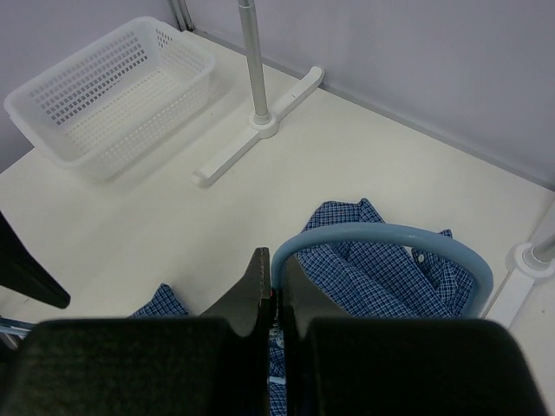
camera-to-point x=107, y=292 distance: 0.543 m
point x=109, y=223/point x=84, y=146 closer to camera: Point x=109, y=223
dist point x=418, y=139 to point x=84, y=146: 0.674 m
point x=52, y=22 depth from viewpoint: 0.663 m
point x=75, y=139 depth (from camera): 0.712 m
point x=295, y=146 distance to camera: 0.660 m
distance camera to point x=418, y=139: 0.647 m
